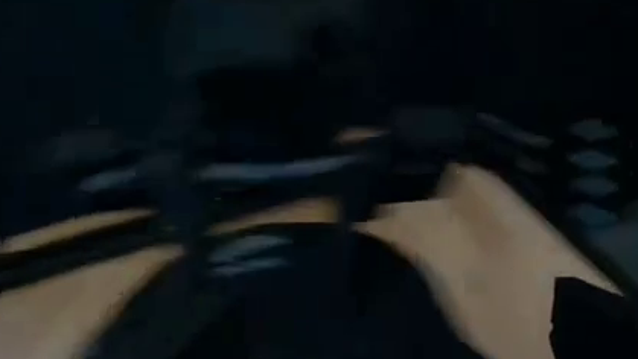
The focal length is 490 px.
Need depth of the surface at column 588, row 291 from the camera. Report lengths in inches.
The camera is 3.4 in from the surface at column 588, row 291.

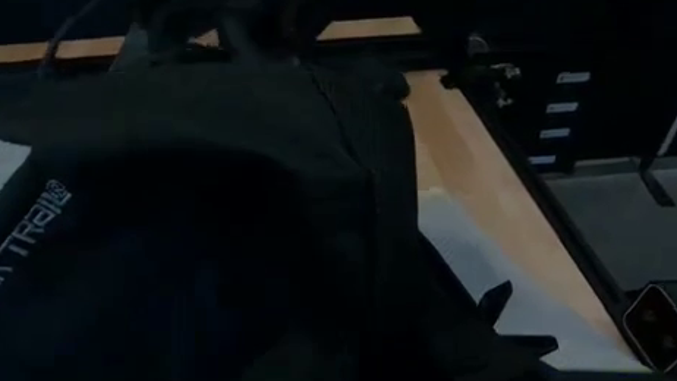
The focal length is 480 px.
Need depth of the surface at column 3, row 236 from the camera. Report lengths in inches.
The camera is 3.7 in from the surface at column 3, row 236.

